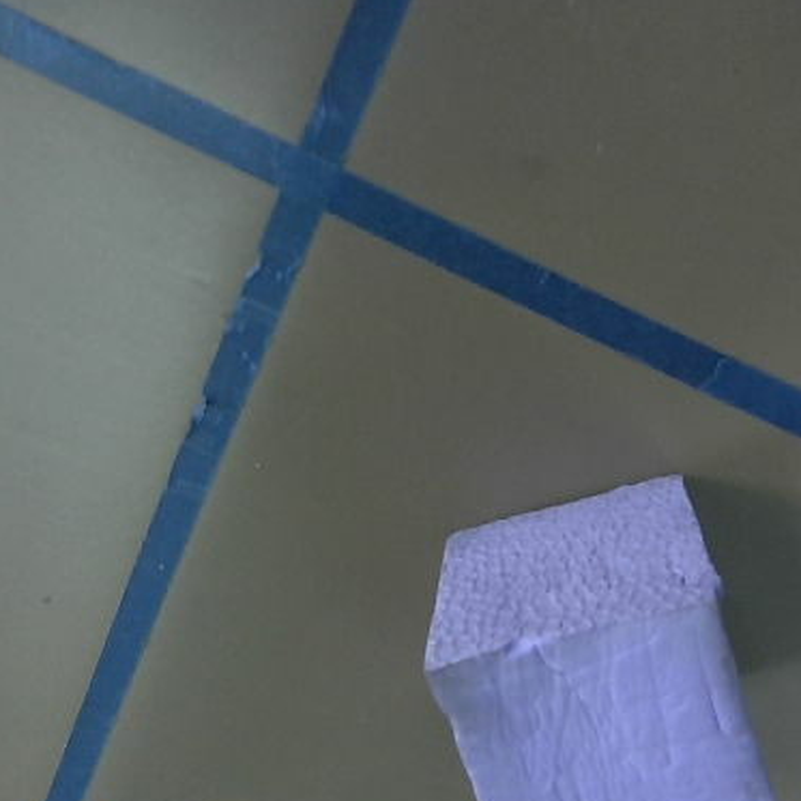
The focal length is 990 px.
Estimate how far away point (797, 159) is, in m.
0.202
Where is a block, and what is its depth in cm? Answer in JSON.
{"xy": [580, 671], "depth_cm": 18.6}
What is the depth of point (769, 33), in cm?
19.2
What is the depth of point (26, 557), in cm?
25.2
